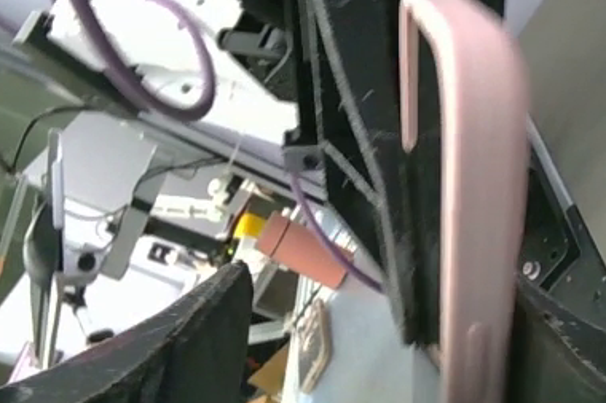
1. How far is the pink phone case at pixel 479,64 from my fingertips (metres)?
approximately 0.071 m
